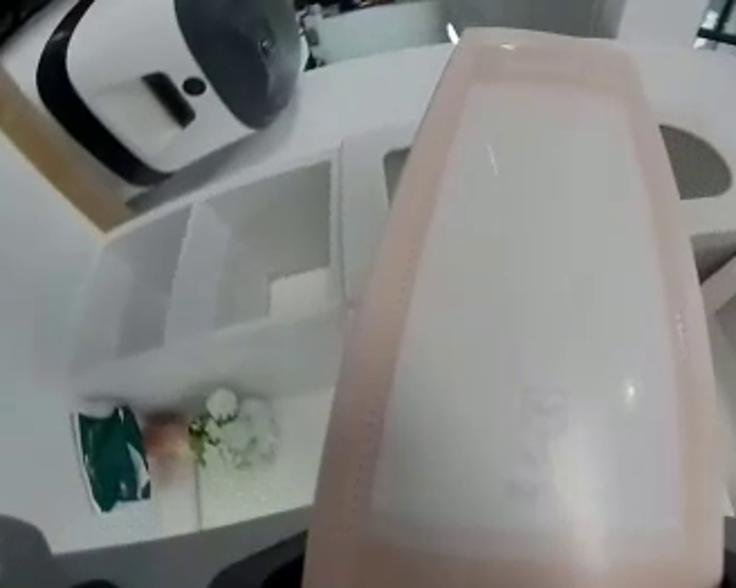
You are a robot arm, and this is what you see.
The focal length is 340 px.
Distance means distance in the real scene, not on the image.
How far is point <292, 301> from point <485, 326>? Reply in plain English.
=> Approximately 25 inches.
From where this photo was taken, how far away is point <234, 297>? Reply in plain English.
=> 24 inches or so.
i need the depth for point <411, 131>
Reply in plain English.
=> 19 inches, roughly.
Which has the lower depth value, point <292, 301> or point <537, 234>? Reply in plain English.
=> Point <537, 234> is nearer the lens.
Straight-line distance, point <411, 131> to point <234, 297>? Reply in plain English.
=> It comes to 15 inches.
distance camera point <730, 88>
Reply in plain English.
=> Roughly 28 inches.
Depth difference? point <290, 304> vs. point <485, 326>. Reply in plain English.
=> The gap is 24 inches.
